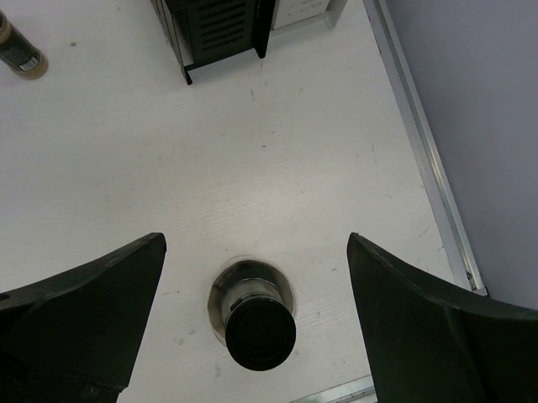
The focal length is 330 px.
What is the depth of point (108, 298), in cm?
10.0
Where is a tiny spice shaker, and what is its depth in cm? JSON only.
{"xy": [25, 59], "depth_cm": 36.3}
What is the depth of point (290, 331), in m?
0.143
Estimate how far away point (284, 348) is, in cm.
14.2
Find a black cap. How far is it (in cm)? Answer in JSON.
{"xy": [261, 327], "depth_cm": 14.2}
